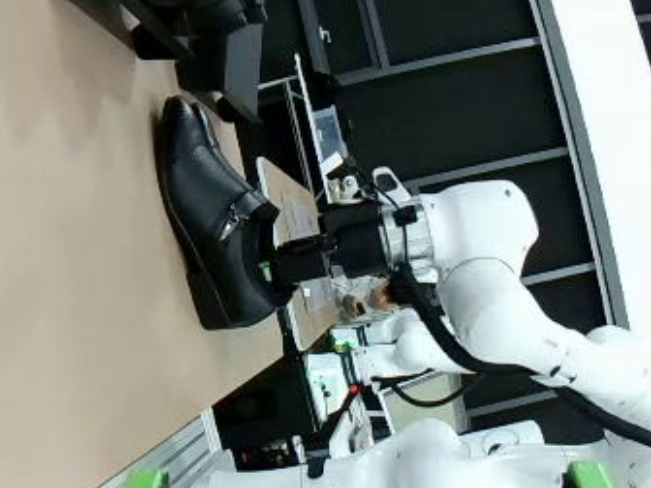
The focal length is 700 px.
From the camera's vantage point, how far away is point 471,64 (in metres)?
4.76

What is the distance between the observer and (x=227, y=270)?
2.479 feet

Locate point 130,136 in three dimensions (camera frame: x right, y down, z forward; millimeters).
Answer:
(-198, -110, 689)

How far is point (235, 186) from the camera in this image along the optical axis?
78.5 centimetres

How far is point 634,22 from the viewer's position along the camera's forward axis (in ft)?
13.74

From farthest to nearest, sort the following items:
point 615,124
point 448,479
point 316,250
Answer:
1. point 615,124
2. point 448,479
3. point 316,250

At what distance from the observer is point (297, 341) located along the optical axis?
6.664ft

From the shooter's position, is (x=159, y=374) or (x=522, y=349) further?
(x=522, y=349)

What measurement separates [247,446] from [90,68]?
1689 millimetres

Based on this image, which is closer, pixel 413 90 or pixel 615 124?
pixel 615 124

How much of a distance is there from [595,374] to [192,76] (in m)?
0.64

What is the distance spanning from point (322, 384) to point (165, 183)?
5.007 feet

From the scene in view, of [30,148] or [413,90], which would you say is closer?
[30,148]

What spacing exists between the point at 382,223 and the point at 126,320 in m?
0.32

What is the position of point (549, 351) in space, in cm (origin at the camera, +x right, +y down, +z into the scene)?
(23.7, 11.3, 71.1)

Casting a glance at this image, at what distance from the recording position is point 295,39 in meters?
5.01

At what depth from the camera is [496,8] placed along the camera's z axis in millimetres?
4754

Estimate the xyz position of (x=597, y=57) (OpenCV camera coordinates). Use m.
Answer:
(1.749, -1.238, 4.223)

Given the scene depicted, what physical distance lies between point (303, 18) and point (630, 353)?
4.64m

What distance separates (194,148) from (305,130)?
391.8cm

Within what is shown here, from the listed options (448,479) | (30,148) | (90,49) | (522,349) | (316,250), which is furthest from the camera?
(448,479)

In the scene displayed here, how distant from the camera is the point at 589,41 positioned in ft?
13.91

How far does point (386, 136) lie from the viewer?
190.71 inches
